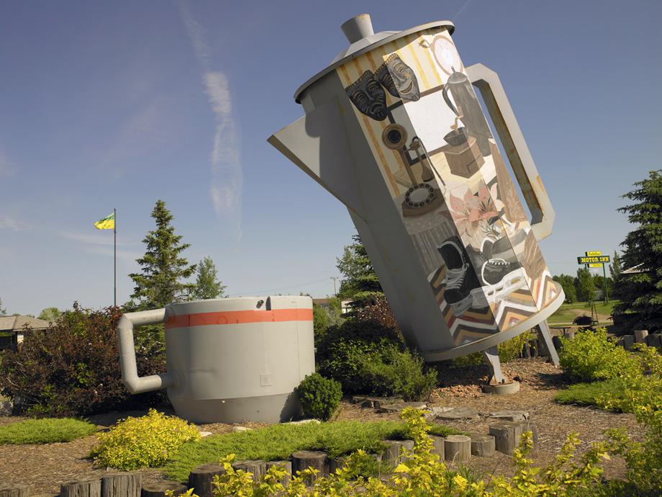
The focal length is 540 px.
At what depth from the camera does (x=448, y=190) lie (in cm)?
1159

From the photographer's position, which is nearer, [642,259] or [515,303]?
[515,303]

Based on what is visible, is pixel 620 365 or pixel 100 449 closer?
pixel 100 449

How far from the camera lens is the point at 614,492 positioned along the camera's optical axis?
15.0 ft

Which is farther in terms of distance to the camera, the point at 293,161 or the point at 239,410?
the point at 293,161

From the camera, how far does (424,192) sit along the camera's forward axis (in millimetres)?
11688

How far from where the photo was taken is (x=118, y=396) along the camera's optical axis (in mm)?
11320

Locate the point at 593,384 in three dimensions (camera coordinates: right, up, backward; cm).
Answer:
(537, -279, -1095)

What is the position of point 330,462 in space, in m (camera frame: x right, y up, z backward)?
(0.00, -2.37, -5.92)

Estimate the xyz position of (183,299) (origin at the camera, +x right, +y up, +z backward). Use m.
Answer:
(-10.27, -3.52, -37.16)

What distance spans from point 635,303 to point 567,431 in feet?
58.4

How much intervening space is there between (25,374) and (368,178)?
342 inches

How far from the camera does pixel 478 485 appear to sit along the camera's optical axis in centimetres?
350

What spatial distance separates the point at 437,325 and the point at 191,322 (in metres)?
5.49

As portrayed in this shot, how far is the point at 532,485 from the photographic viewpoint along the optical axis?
340cm

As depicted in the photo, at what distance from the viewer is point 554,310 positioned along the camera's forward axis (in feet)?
39.7

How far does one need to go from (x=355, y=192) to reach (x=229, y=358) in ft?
16.9

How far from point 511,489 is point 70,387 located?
10.6m

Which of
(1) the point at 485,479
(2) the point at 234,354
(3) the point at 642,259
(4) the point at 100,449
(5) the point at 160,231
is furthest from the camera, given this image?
(5) the point at 160,231

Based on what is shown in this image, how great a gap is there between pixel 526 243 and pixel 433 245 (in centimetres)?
221

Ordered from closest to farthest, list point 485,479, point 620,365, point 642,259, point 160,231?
1. point 485,479
2. point 620,365
3. point 642,259
4. point 160,231

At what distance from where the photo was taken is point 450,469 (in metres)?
6.08

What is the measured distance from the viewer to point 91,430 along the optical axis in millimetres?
9211
